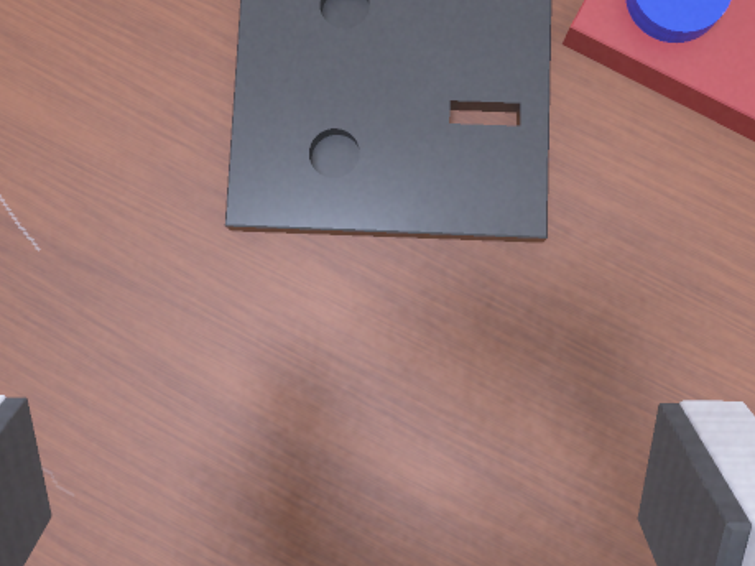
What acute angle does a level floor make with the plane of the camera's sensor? 6°
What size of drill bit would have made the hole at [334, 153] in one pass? 0.6 inches
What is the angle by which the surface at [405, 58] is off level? 0°
